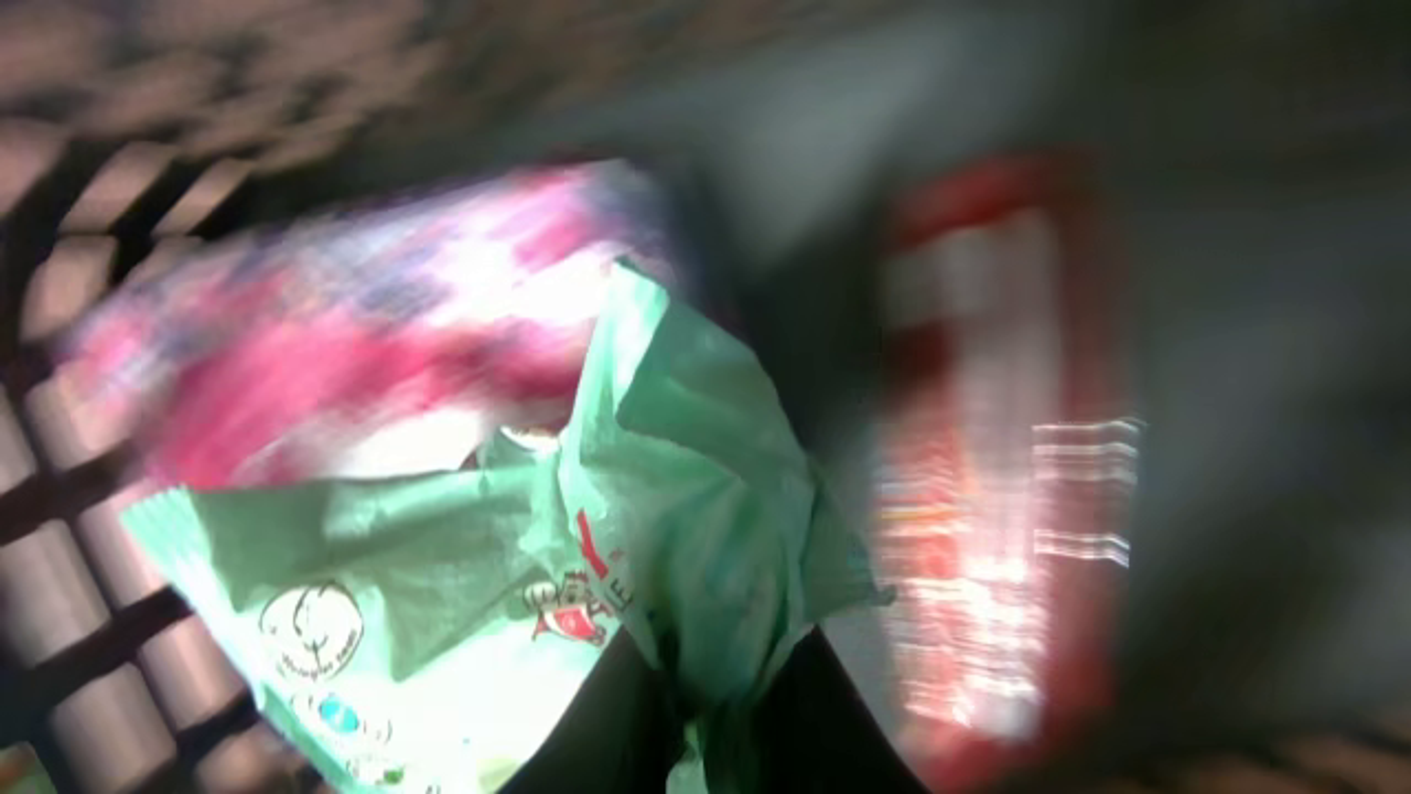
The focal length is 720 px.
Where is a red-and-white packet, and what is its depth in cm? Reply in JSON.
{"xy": [1006, 462], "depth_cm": 21.7}
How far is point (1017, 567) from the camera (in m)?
0.223
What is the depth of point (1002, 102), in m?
0.195
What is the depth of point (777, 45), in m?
0.193
